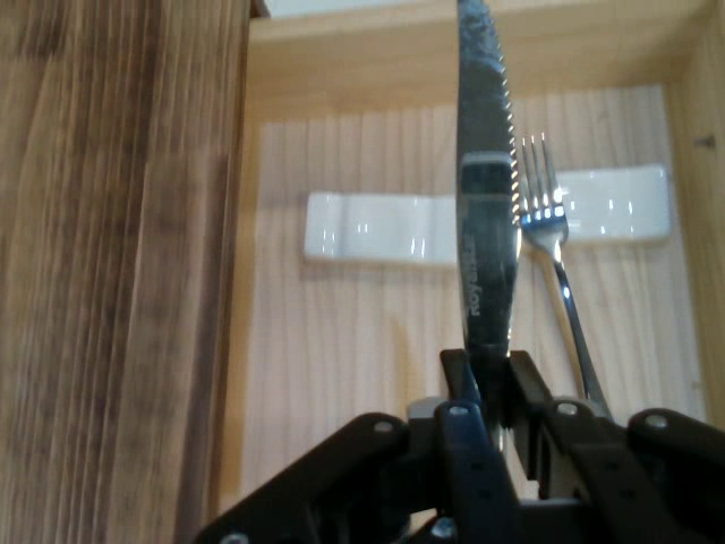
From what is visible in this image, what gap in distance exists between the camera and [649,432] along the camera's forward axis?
133 mm

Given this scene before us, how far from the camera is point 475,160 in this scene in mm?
162

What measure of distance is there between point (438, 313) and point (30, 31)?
1.017 ft

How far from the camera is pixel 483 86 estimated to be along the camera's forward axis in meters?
0.16

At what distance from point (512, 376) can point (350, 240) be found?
0.29 meters

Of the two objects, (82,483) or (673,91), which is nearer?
(82,483)

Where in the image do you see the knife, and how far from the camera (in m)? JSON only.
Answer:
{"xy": [485, 203], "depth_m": 0.162}

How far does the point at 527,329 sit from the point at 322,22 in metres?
0.23

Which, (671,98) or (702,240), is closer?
(702,240)

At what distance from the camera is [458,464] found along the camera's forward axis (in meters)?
0.11

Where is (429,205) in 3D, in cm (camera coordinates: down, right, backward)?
(-4.3, 4.3, -44.1)

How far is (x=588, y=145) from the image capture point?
17.82 inches

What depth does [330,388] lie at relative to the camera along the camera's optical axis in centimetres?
44.1

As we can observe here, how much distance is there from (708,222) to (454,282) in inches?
5.93

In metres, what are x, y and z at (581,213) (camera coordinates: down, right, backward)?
(-0.036, 0.134, -0.422)

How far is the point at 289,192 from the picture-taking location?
1.594ft

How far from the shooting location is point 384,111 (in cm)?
48.8

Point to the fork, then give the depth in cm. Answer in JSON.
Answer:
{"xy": [543, 214], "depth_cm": 41.7}

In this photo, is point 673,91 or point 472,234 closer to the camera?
point 472,234
